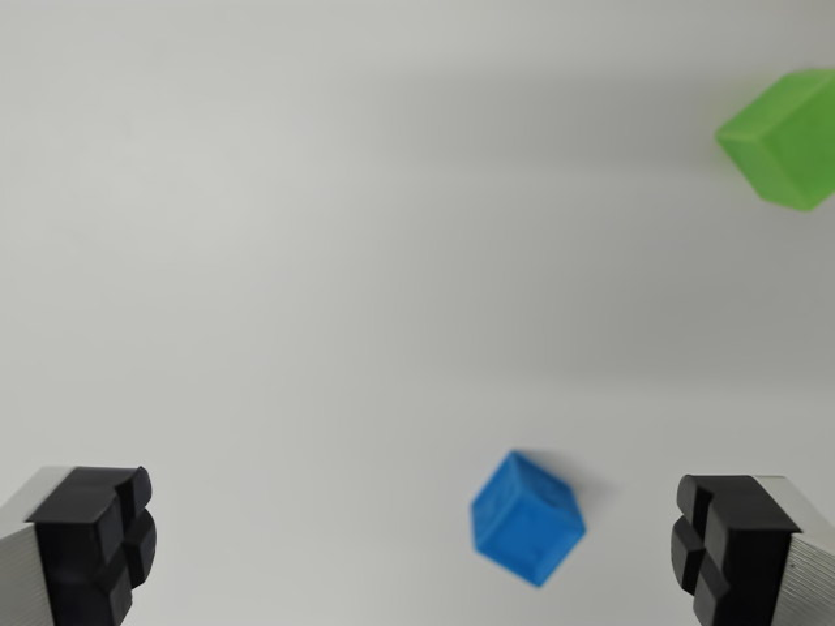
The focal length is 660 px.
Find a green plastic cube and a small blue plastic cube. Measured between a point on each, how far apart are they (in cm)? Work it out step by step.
Green plastic cube: pixel (784, 138), depth ~ 35.9 cm
Small blue plastic cube: pixel (527, 518), depth ~ 43.1 cm
Gap across the image ~ 26.0 cm
Depth gap = 43.1 - 35.9 = 7.2 cm
Straight-line distance = sqrt(gap across the image**2 + depth gap**2) = sqrt(26.0**2 + 7.2**2) = 27.0 cm
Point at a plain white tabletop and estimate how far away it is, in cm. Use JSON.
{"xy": [326, 261], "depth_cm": 43.3}
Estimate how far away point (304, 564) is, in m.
0.498
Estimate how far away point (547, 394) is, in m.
0.459
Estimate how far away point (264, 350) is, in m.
0.451
